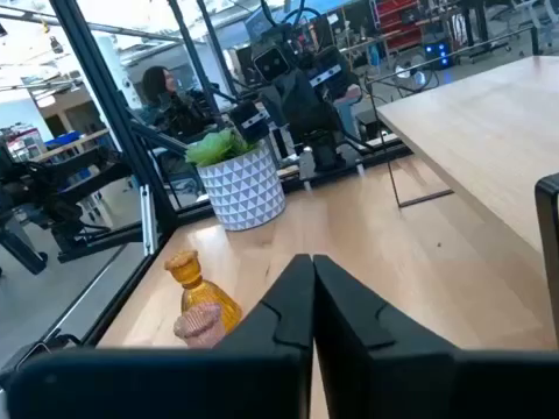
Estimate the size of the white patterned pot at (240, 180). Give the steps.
Actual size: about 12.2 cm
Edge pixels: (211, 203), (277, 177)
Size in pixels = sqrt((277 - 211)^2 + (203 - 177)^2) = 71 px
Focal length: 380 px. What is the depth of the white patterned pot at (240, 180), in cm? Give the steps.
Depth = focal length * actual size / size in pixels = 380 * 12.2 / 71 = 65.3 cm
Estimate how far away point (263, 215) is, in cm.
64.9
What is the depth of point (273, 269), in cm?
50.1
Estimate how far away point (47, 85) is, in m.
4.322
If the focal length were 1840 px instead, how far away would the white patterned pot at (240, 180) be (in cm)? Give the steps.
Depth = focal length * actual size / size in pixels = 1840 * 12.2 / 71 = 316.2 cm
